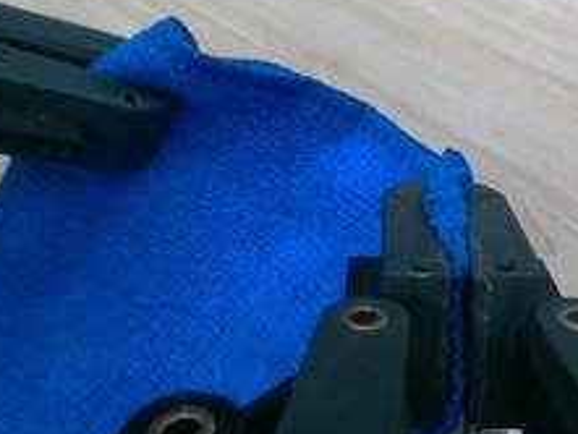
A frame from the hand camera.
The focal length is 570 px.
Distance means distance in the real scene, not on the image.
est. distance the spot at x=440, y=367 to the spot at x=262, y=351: 4 cm
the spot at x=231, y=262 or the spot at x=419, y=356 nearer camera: the spot at x=419, y=356
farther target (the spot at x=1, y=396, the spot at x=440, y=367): the spot at x=1, y=396
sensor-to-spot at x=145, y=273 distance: 13 cm
